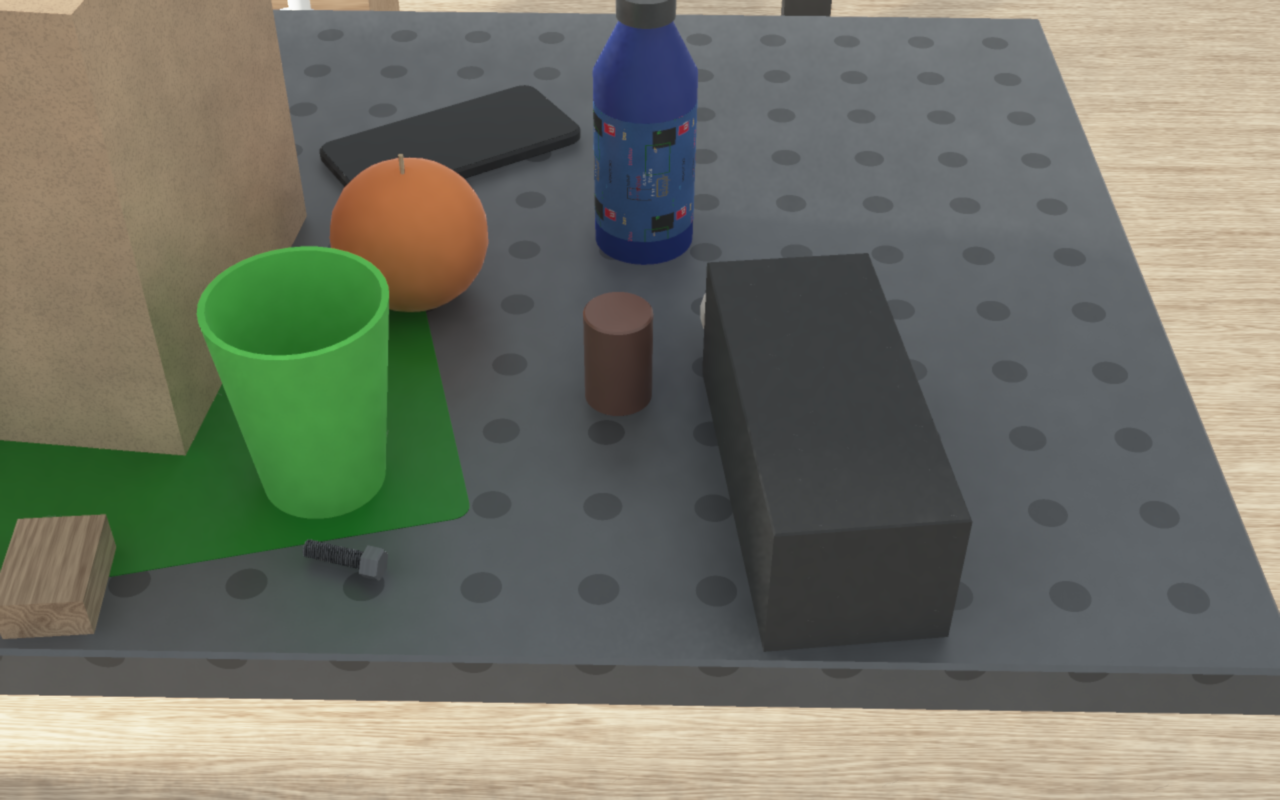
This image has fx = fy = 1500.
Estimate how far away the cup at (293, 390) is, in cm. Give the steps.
True size ≈ 11.7 cm
Endpoints: (293, 247), (293, 514)
Size in pixels = 514 - 247 = 267 px
Distance from the camera = focal length × true size / size in pixels = 1500 × 11.7 / 267 = 65.7 cm
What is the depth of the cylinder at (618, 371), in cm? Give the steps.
True size ≈ 5.9 cm
Endpoints: (618, 292), (618, 415)
Size in pixels = 415 - 292 = 123 px
Distance from the camera = focal length × true size / size in pixels = 1500 × 5.9 / 123 = 72.0 cm
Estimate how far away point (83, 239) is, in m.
0.62
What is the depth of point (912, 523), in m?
0.57
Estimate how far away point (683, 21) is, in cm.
103.1
